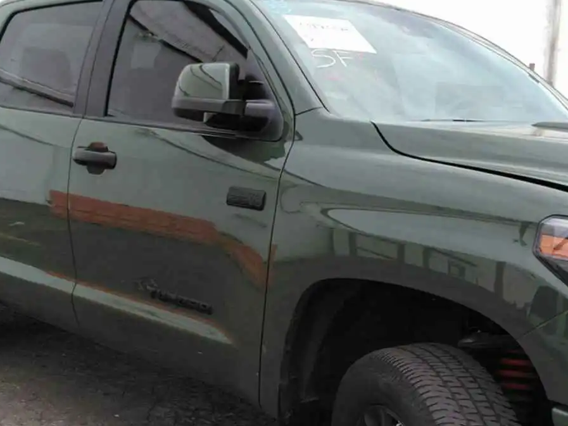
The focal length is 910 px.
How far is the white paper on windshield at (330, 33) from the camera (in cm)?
314.5
